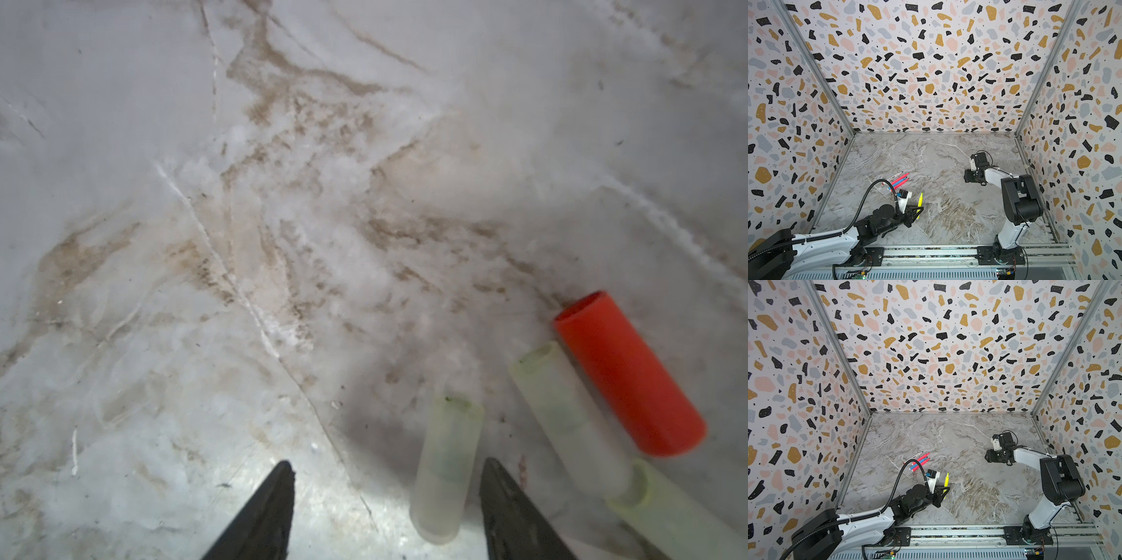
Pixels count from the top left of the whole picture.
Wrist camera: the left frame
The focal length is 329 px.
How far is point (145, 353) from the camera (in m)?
0.130
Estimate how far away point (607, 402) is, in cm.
8.7
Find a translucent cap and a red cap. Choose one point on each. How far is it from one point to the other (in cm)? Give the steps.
Translucent cap: at (446, 467), depth ≈ 10.4 cm
Red cap: at (628, 372), depth ≈ 8.1 cm
Offset in the image plane ≈ 5.2 cm
Depth offset = 10.4 - 8.1 = 2.3 cm
Distance = √(offset in the image plane² + depth offset²) = √(5.2² + 2.3²) = 5.7 cm
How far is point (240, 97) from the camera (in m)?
0.121
